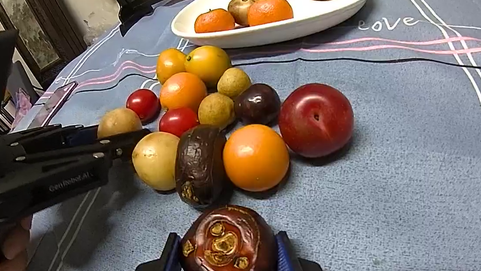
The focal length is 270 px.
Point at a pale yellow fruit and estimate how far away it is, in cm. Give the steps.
Position in the image: (154, 156)
Opposite edges: (152, 188), (156, 132)
Size in the image = sqrt((156 - 152)^2 + (188 - 132)^2) = 56 px
Physical size ≈ 3.5 cm
Distance from the camera = focal length * physical size / size in the image = 270 * 3.5 / 56 = 16.9 cm
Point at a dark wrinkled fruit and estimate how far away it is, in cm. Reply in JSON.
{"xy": [229, 248], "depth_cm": 10.6}
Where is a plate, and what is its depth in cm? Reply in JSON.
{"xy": [311, 15], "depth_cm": 19.1}
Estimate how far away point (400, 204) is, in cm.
11.2
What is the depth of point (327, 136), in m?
0.126
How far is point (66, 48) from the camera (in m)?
1.280
